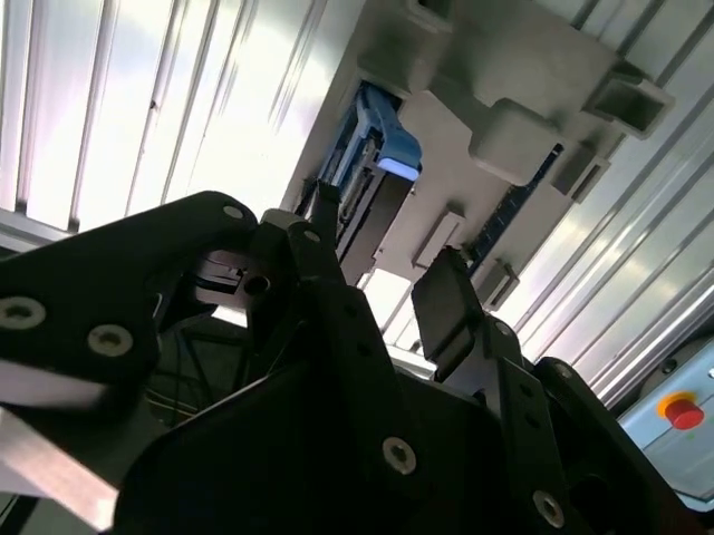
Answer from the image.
Range to the spot at column 402, row 260? Round it.

0.37 metres

Guess how far the spot at column 529, row 486 is from the lens. Round it.

0.07 metres

What is the true 3D distance from the spot at column 608, row 215 to the spot at column 380, row 86? Round it.

0.23 metres

Order the spot at column 380, row 86 and the spot at column 712, row 235 by distance to the camera: which is closest?

The spot at column 380, row 86

